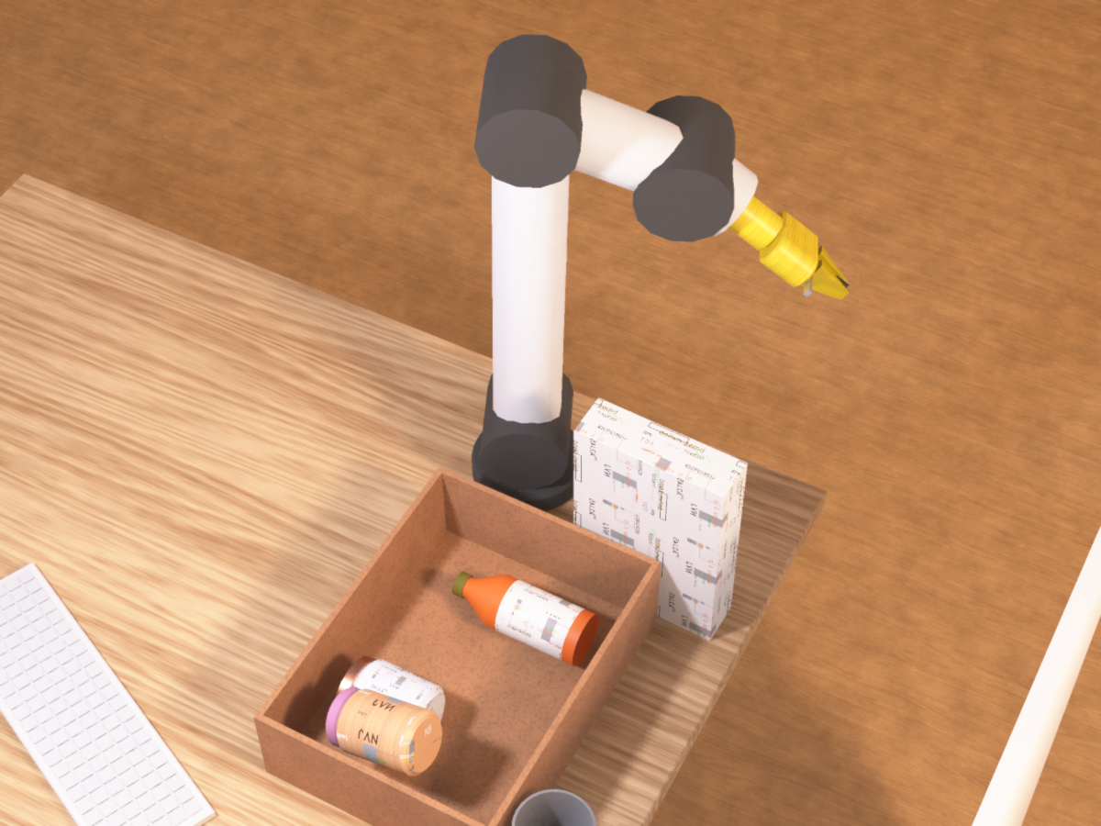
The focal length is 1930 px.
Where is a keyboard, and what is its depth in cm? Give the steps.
Position in the image: (83, 719)
Opposite edges: (29, 755), (123, 686)
Size in the image = √((123 - 29)² + (755 - 686)²) = 117 px
Physical size ≈ 13.1 cm
Depth = focal length · physical size / size in the image = 1930 · 13.1 / 117 = 216.1 cm
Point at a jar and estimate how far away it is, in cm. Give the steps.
Position in the image: (384, 730)
Opposite edges: (328, 710), (438, 749)
Size in the image = √((438 - 328)² + (749 - 710)²) = 117 px
Physical size ≈ 12.8 cm
Depth = focal length · physical size / size in the image = 1930 · 12.8 / 117 = 211.1 cm
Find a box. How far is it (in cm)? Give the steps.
Position in the image: (662, 508)
Opposite edges: (574, 484), (736, 555)
Size in the image = √((736 - 574)² + (555 - 484)²) = 177 px
Physical size ≈ 20.5 cm
Depth = focal length · physical size / size in the image = 1930 · 20.5 / 177 = 223.5 cm
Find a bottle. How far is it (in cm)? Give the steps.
Position in the image: (529, 615)
Opposite edges: (454, 581), (591, 643)
Size in the image = √((591 - 454)² + (643 - 581)²) = 150 px
Physical size ≈ 18.2 cm
Depth = focal length · physical size / size in the image = 1930 · 18.2 / 150 = 234.2 cm
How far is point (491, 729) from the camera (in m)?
2.248
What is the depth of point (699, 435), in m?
3.759
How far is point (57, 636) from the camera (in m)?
2.317
